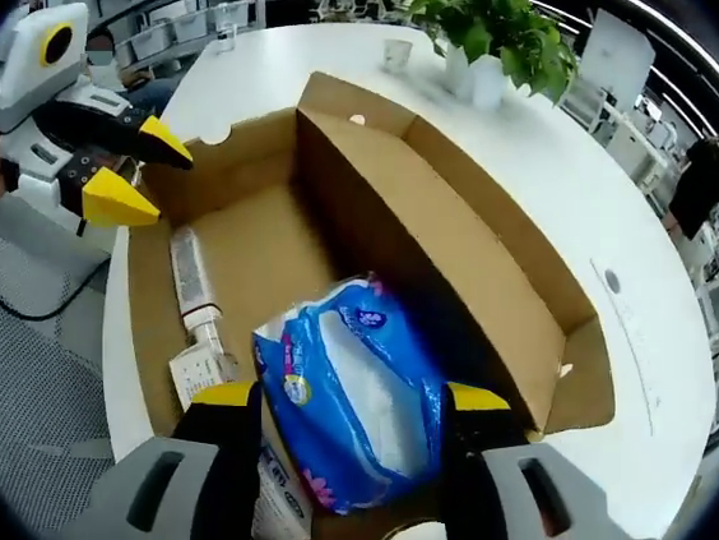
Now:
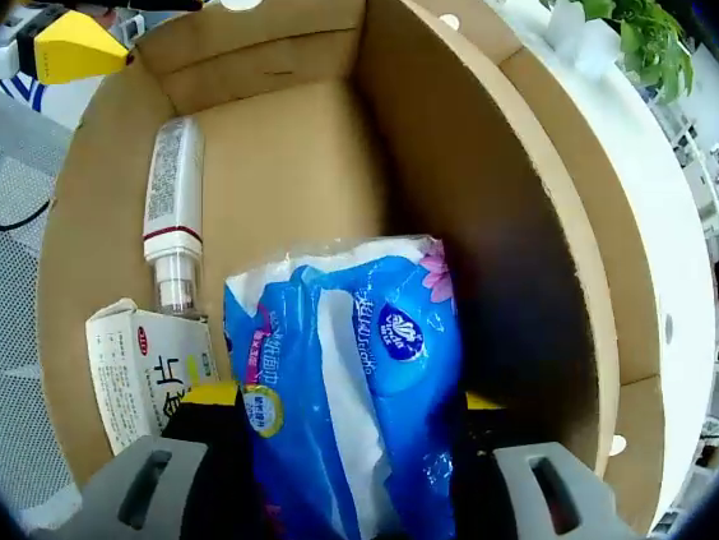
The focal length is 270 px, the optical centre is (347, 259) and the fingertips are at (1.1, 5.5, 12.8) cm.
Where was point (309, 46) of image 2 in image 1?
[262, 161]
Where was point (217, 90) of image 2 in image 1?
[202, 205]
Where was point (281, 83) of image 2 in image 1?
[246, 191]
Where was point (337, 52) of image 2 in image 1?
[283, 161]
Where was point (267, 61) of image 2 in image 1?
[234, 179]
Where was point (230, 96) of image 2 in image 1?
[212, 207]
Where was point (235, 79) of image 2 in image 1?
[213, 195]
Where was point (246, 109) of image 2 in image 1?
[227, 215]
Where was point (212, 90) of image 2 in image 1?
[198, 205]
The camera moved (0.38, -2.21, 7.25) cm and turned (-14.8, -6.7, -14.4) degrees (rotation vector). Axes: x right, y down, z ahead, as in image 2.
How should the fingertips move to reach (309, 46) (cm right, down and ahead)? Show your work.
Same point in image 1: (262, 161)
Lens distortion: too large to triangulate
Estimated depth ≈ 13.9 cm
Right of the camera ≈ -2.6 cm
Down from the camera ≈ -14.3 cm
Offset = (right, down, depth) - fingertips = (-2.6, -14.3, 13.9) - (1.1, 5.5, 12.8) = (-3.7, -19.8, 1.1) cm
Between the fingers? no
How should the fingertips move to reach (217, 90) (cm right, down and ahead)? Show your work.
Same point in image 1: (202, 205)
Lens distortion: too large to triangulate
Estimated depth ≈ 15.0 cm
Right of the camera ≈ -9.4 cm
Down from the camera ≈ -12.2 cm
Offset = (right, down, depth) - fingertips = (-9.4, -12.2, 15.0) - (1.1, 5.5, 12.8) = (-10.5, -17.7, 2.2) cm
Between the fingers? no
